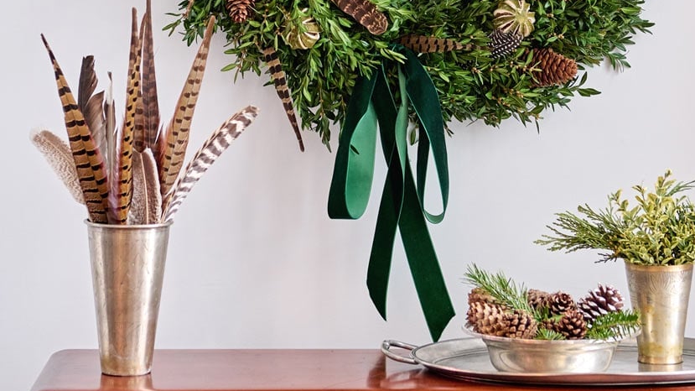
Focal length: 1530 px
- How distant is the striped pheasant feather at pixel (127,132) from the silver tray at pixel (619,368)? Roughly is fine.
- Roughly 0.5 m.
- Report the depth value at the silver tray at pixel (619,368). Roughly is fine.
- Roughly 1.5 m.
